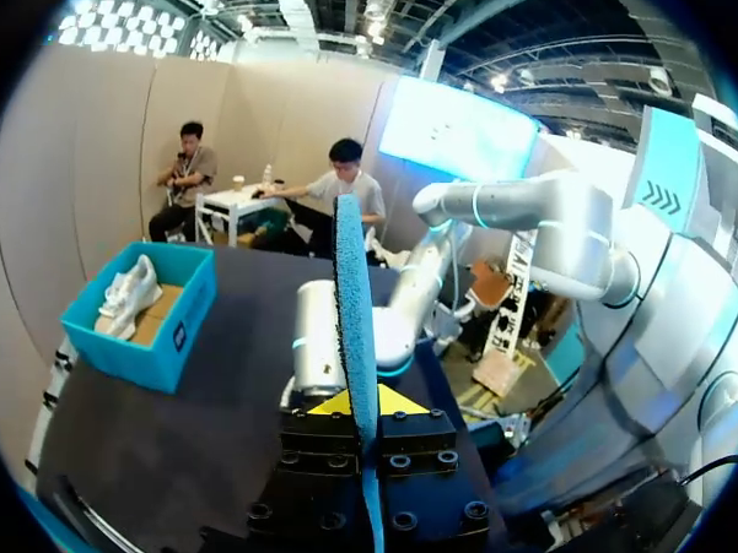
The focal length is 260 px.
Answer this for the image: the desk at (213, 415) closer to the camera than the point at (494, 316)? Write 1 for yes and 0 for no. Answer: 1
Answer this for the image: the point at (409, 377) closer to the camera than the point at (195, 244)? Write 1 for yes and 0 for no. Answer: 1
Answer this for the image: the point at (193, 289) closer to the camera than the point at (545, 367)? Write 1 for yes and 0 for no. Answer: 1
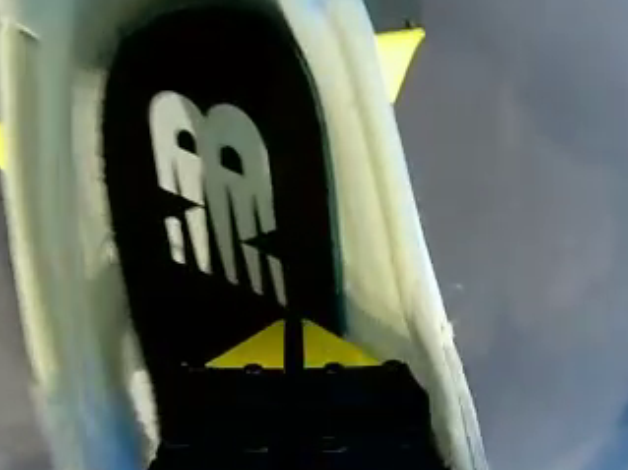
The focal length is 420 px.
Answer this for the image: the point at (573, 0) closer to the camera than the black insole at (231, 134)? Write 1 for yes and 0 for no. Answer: 0
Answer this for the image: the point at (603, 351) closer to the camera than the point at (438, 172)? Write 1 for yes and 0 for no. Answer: 0
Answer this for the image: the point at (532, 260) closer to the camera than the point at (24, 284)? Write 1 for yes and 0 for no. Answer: 0
